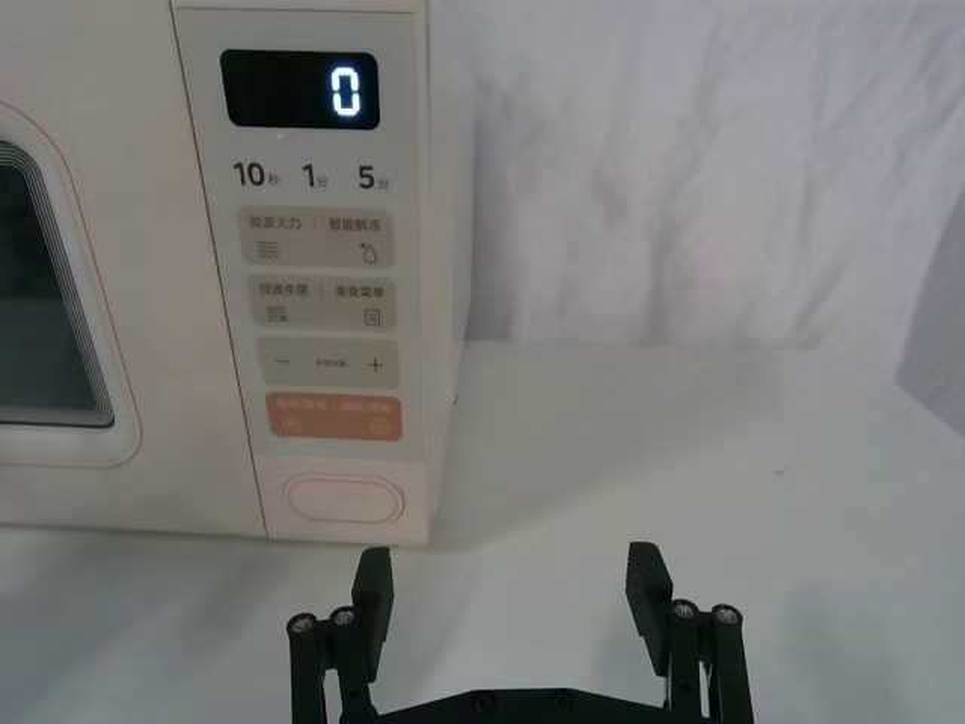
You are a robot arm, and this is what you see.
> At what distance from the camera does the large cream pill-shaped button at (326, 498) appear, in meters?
Its depth is about 0.282 m.
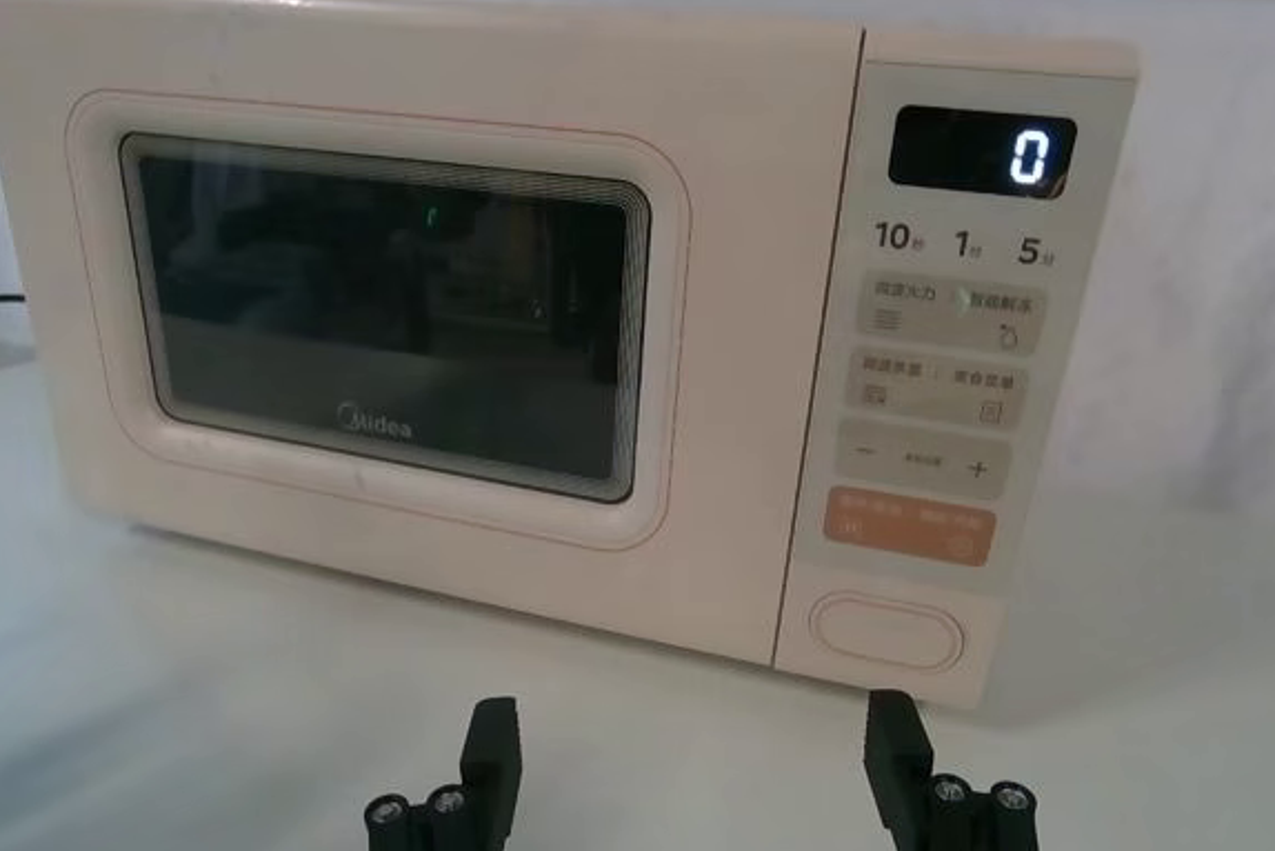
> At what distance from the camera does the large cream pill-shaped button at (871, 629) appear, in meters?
Its depth is about 0.337 m.
